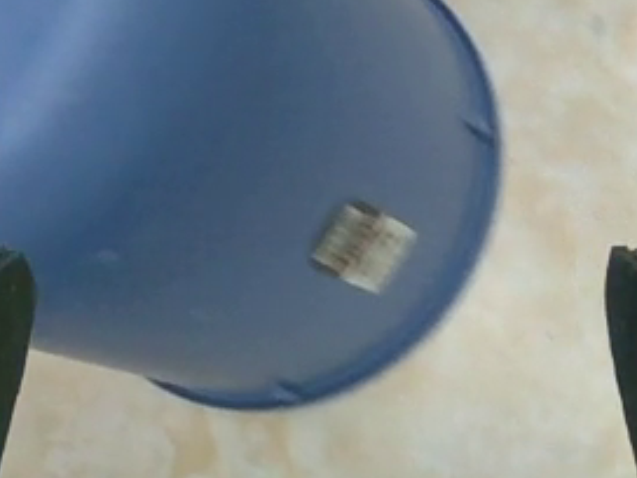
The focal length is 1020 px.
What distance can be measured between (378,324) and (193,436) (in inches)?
4.85

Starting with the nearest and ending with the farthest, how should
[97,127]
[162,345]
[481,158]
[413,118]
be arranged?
[97,127] → [162,345] → [413,118] → [481,158]

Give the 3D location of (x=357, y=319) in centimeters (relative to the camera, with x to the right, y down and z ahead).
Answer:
(1.6, 3.3, 43.3)

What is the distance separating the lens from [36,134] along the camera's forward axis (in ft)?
0.865

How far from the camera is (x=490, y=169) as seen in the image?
47.7cm

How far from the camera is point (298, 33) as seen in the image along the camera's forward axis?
0.303 metres

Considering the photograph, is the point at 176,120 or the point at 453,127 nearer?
the point at 176,120

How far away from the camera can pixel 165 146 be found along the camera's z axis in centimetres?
28.2

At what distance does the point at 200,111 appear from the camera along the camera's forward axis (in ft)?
0.929

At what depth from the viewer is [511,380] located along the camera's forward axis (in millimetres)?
458

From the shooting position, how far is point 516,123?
478 millimetres

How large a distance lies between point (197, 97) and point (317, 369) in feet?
0.688

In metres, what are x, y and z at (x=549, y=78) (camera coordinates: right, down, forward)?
(0.109, -0.077, 0.476)

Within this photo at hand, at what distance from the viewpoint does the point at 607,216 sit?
45.4 cm

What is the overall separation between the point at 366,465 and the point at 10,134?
27.1 centimetres

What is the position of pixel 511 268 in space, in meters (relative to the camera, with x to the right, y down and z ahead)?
(0.088, 0.013, 0.467)

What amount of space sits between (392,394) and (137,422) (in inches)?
5.43

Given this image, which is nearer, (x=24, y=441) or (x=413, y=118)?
(x=413, y=118)

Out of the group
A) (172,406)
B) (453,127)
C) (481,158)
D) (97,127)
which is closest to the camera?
(97,127)

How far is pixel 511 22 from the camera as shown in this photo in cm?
48.8

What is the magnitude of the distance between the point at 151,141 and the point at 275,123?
0.153 ft

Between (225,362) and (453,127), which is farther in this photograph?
(453,127)

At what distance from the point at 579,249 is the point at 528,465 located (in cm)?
9.7
